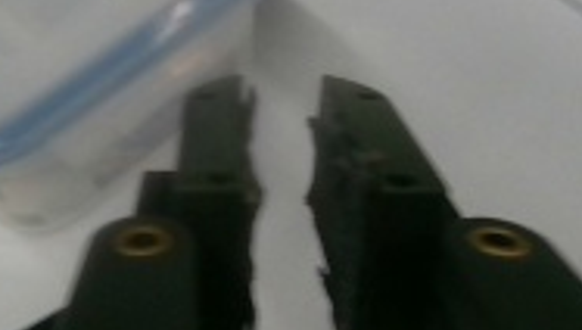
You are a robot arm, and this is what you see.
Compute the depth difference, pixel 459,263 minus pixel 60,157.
-5.1 cm

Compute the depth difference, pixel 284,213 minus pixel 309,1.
-3.3 cm

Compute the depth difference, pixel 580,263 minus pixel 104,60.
3.9 cm

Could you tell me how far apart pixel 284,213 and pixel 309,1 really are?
7.0 cm

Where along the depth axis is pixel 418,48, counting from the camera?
19.5 cm

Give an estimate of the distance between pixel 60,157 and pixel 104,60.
2.0 cm

